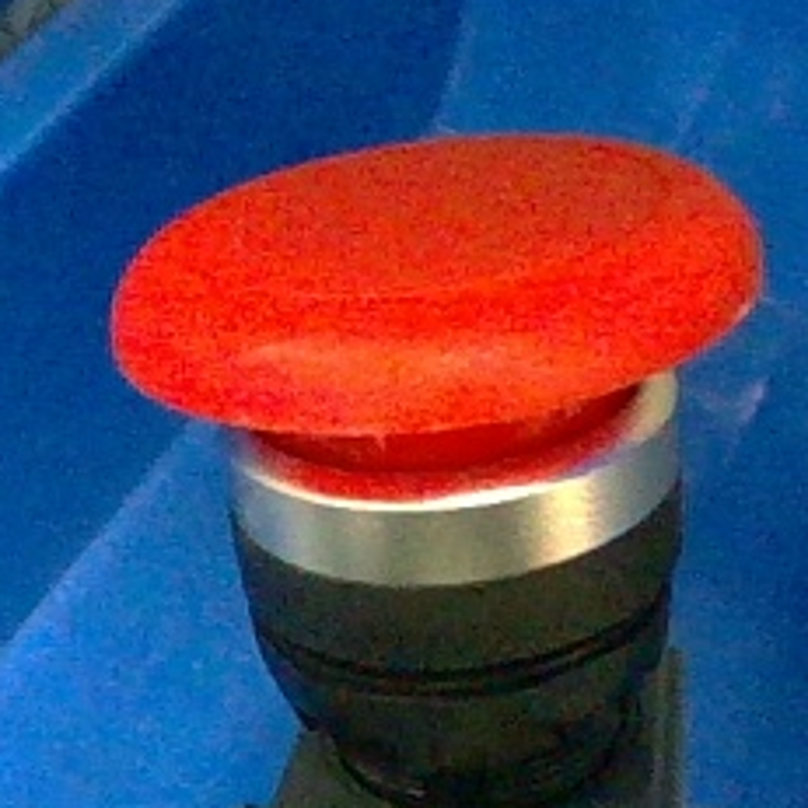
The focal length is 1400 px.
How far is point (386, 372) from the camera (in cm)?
7.6
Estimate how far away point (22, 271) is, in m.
0.28
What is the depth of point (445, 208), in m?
0.09
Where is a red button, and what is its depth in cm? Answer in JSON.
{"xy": [435, 288], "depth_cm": 7.9}
